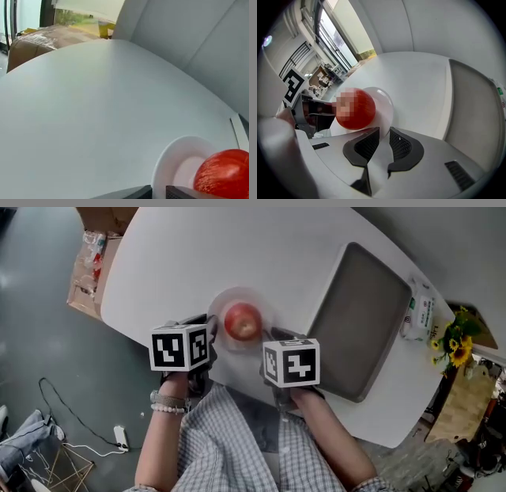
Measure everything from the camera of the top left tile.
Q1. In this picture, how far from the camera is the spot at (126,183)? A rough figure will do. Write numbers in words.
A1. nine centimetres

Q2. Ranking the spot at (229,53) and the spot at (128,71) by distance from the camera, which comes out farther?
A2. the spot at (229,53)

Q3. Straight-line distance, the spot at (229,53) to the spot at (143,76)? A rough figure will do. Write numbers in words.
A3. forty-three centimetres

